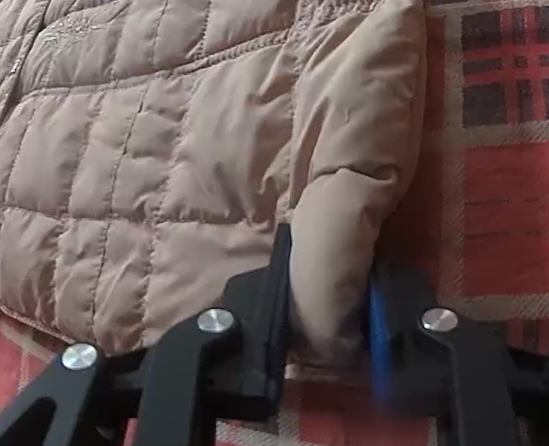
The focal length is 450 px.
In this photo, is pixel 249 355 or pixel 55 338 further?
pixel 55 338

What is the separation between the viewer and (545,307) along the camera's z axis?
105 millimetres

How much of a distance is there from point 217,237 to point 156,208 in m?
0.030

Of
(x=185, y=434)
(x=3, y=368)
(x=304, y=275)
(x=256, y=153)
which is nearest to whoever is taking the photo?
(x=185, y=434)

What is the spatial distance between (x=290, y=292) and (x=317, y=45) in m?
0.081

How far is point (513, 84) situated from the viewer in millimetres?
121

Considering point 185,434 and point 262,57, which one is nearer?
point 185,434

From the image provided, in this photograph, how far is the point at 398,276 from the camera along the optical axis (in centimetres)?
9.8

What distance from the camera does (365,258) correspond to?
10.3cm

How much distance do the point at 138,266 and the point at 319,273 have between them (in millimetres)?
81

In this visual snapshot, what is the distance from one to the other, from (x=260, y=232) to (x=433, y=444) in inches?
3.23

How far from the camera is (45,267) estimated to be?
173 mm

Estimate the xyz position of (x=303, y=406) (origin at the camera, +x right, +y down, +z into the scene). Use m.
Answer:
(0.007, 0.058, 0.131)

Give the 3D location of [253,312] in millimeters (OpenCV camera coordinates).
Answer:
(-5, 19, 91)

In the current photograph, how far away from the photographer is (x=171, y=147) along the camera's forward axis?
0.159 metres

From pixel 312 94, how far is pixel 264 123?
2.0 centimetres

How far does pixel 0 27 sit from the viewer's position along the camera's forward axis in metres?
0.268

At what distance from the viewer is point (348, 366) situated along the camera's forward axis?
104mm

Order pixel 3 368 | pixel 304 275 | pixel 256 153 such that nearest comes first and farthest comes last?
pixel 304 275
pixel 256 153
pixel 3 368

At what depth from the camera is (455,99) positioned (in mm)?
130

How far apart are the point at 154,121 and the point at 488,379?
0.144 m

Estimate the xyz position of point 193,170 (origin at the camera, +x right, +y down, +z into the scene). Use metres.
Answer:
(-0.028, -0.017, 0.153)
